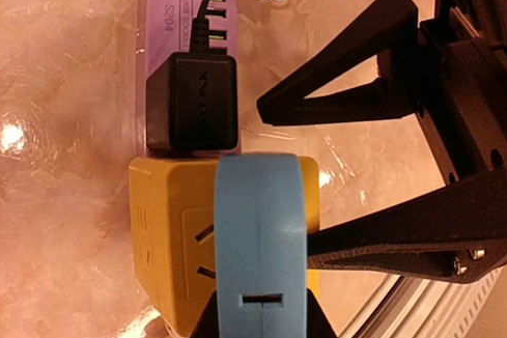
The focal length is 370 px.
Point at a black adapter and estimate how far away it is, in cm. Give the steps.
Pixel: (191, 90)
Edges: (192, 52), (192, 150)
Apparent size = 150 - 52 = 98 px
Physical size ~ 3.4 cm
Depth = focal length * physical size / apparent size = 370 * 3.4 / 98 = 12.8 cm
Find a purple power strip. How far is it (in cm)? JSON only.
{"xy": [168, 9], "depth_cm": 17.3}
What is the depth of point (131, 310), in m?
0.179
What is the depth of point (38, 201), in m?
0.164
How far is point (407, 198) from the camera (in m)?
0.285
